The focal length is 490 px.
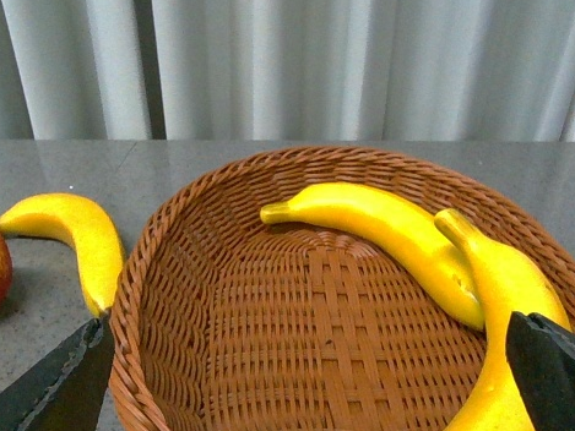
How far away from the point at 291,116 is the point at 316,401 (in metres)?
0.443

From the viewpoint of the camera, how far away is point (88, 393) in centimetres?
8.6

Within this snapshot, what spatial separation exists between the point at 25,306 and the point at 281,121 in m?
0.393

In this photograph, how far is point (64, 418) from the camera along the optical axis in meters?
0.077

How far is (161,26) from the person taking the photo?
1.848 feet

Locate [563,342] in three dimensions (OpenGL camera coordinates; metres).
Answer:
(0.049, -0.023, -0.089)

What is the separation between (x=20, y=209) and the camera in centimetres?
40.2

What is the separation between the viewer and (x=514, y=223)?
330 mm

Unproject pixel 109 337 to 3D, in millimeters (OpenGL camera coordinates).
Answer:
(-37, -25, -99)

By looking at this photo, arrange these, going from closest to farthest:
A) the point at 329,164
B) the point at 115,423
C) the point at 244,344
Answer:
1. the point at 115,423
2. the point at 244,344
3. the point at 329,164

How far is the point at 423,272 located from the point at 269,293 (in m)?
0.104

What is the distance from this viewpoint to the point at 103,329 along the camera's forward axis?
0.094 m

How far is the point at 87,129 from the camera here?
2.143 feet

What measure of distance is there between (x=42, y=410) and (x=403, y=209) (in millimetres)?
321

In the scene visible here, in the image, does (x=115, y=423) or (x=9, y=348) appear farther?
(x=9, y=348)

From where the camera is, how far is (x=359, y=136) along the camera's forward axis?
2.115ft

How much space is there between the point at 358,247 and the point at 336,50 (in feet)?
1.047

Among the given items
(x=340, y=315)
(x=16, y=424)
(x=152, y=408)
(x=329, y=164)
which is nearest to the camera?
(x=16, y=424)

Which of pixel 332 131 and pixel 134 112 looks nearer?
pixel 134 112

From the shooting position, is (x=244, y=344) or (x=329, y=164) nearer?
(x=244, y=344)

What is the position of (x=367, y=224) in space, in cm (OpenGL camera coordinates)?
(5.9, -0.7, -37.3)

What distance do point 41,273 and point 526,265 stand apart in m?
0.338

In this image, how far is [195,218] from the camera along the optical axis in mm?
353
